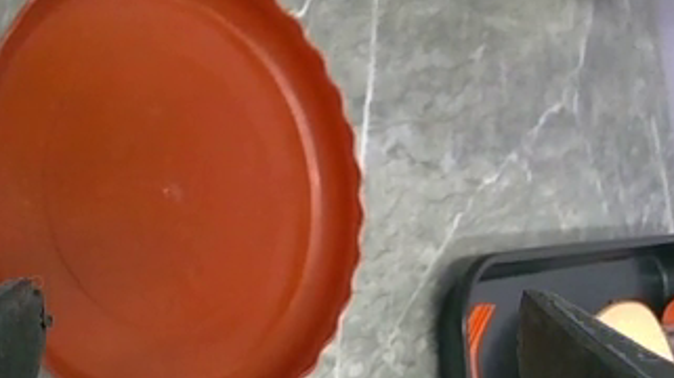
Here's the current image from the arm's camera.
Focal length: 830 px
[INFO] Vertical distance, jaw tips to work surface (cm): 14.1
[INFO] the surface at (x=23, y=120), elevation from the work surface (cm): 0.0
